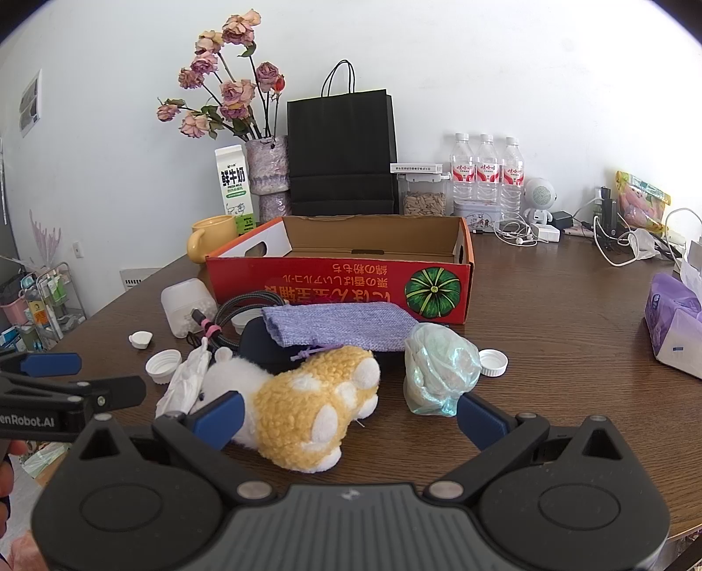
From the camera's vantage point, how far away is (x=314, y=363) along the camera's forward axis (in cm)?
21.6

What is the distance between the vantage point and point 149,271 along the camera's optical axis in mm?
1150

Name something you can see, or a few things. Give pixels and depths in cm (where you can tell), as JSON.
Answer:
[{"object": "purple tissue pack", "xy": [676, 325]}, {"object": "crumpled plastic bag", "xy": [439, 369], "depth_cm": 21.3}, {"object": "open red cardboard box", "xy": [338, 286], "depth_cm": 35.6}, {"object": "purple cloth pouch", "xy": [338, 327]}]

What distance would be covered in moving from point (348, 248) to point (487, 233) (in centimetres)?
32.0

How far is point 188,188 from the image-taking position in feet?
3.06

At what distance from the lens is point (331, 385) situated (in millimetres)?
199

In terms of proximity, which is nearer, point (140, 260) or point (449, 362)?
point (449, 362)

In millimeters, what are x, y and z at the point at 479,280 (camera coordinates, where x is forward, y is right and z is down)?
(443, 183, -53)

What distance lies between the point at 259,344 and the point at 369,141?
58.2 centimetres

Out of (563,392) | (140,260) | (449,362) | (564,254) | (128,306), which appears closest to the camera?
(449,362)

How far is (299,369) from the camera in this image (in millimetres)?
212

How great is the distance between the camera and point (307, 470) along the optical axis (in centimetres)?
18.1

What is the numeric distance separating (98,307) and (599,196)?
2181 mm

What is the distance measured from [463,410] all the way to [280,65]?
37.39 inches

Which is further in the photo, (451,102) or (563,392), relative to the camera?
(451,102)

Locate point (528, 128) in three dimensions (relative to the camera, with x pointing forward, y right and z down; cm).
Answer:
(62.6, 44.0, -47.1)

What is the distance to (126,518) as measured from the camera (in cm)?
3.9

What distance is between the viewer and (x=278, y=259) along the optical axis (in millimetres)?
359
